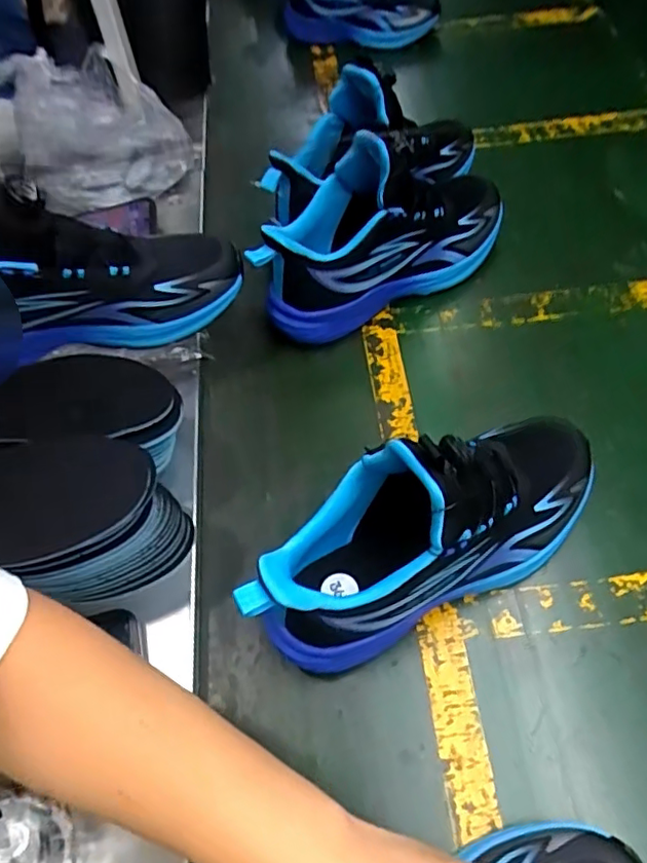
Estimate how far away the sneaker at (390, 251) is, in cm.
58.5
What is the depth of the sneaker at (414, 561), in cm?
41.0
